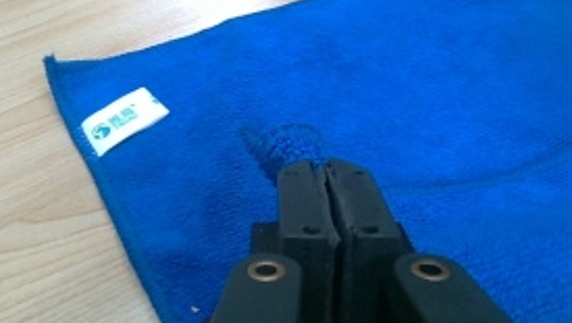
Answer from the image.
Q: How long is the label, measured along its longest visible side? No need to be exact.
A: 35 millimeters
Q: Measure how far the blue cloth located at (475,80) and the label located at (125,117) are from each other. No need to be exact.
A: 170 millimeters
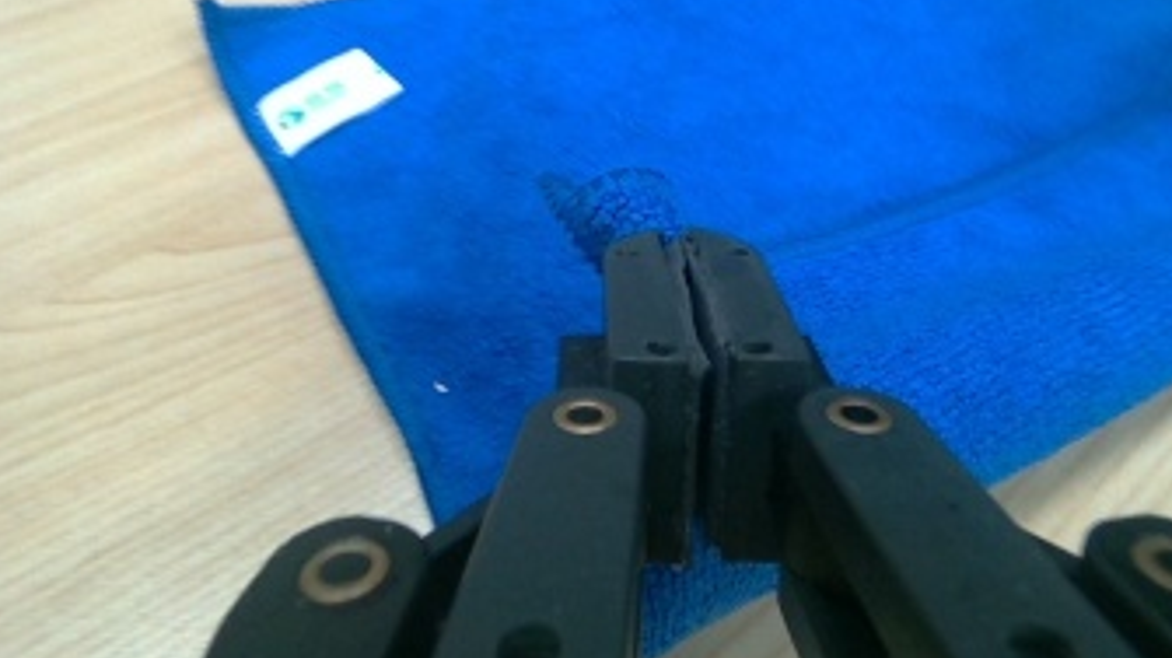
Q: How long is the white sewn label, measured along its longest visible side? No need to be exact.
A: 35 millimeters
